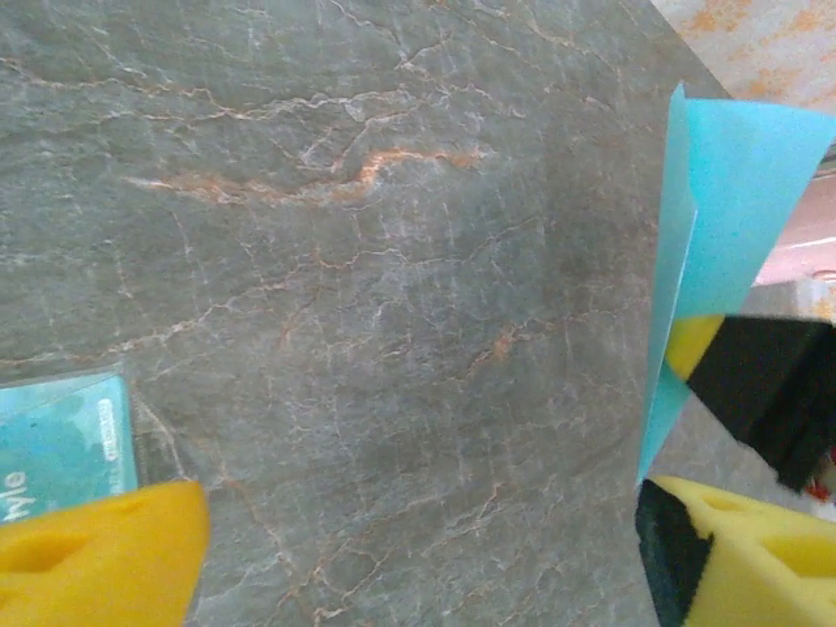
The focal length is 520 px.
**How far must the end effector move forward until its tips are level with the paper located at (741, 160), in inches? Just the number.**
7.4

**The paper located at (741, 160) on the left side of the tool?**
no

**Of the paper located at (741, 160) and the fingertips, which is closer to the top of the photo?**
the paper located at (741, 160)

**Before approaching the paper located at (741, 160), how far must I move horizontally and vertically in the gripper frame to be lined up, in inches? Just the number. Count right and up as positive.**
(6.1, 1.3)

